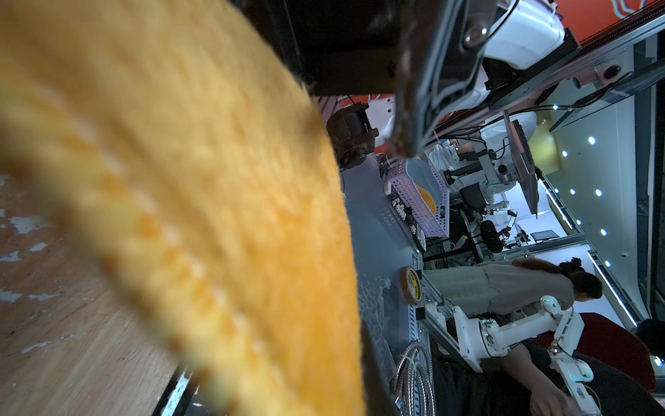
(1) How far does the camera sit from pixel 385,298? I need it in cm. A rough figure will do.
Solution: 53
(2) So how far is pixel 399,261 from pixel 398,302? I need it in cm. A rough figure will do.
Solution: 11
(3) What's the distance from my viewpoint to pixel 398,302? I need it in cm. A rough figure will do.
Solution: 56
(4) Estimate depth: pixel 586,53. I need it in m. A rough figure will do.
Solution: 0.49
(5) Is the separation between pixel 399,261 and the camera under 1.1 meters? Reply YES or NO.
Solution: YES
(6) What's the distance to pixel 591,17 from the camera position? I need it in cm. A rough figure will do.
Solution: 48
